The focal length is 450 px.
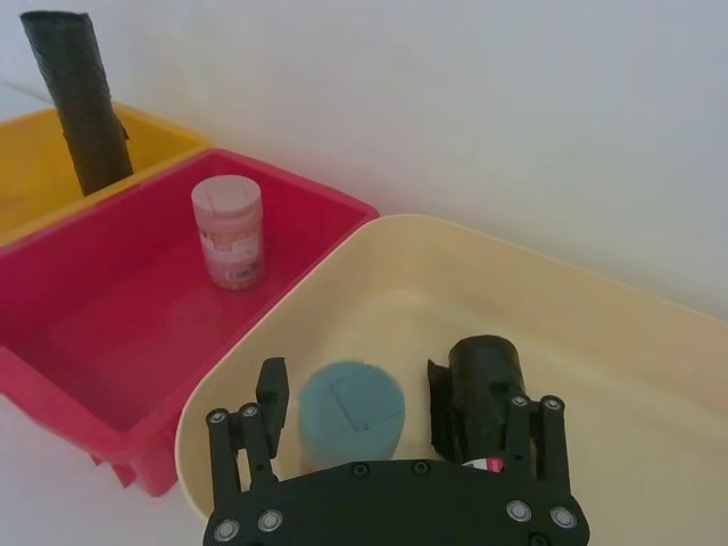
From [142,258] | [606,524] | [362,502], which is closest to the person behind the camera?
[362,502]

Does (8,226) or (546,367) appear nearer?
(546,367)

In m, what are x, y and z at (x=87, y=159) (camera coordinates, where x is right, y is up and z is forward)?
(-0.236, 0.096, 0.375)

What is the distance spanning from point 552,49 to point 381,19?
0.400ft

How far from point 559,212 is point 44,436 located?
374 mm

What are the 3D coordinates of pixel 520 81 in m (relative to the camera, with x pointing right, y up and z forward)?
(0.104, 0.129, 0.299)

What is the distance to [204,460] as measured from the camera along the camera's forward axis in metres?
0.20

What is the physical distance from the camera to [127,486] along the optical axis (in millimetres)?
251

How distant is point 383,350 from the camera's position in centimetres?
33.2

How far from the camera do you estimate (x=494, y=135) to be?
1.079 feet

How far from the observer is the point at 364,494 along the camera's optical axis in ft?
0.34

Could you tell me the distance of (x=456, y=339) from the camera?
344 mm

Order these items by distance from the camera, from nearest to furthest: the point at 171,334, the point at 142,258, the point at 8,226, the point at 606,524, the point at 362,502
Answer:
the point at 362,502 < the point at 606,524 < the point at 171,334 < the point at 142,258 < the point at 8,226

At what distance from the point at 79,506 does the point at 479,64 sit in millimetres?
365

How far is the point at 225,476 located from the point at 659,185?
0.31 meters

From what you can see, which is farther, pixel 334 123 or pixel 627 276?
pixel 334 123

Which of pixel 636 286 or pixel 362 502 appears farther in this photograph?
pixel 636 286

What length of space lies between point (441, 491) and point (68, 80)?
1.267 ft

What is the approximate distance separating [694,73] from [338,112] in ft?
0.81

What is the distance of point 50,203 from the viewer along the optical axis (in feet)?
1.39

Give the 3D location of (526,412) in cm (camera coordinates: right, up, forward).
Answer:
(5.3, -4.6, 14.7)

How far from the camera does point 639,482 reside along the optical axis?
0.891ft

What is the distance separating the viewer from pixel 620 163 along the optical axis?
296mm
